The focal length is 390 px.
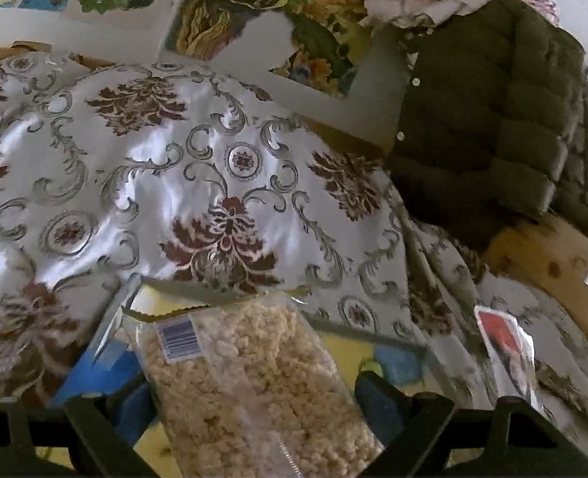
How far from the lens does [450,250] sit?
0.679 m

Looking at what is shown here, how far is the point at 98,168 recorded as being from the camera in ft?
1.512

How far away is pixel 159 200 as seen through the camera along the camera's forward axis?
49.0 centimetres

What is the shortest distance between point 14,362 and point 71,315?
0.079 meters

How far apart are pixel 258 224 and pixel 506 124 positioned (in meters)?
0.559

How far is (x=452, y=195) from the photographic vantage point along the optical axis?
2.571 feet

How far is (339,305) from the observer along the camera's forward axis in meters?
0.524

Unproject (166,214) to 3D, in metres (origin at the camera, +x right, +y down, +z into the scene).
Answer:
(-0.166, -0.035, 0.487)

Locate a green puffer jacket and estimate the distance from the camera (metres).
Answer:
(495, 119), 0.718 metres

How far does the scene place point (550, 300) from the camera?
1.831 feet

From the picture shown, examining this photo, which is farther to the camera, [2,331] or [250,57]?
[250,57]

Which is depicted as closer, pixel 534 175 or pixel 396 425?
pixel 396 425

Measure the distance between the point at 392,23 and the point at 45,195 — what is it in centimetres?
90.0

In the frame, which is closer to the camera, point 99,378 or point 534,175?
point 99,378

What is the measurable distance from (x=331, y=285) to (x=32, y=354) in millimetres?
407

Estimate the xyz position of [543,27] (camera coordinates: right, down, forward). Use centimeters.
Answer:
(59.2, -51.3, 66.8)

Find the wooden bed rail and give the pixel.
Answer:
(558,276)

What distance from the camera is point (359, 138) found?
1127 millimetres

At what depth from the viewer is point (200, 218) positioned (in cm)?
51.6
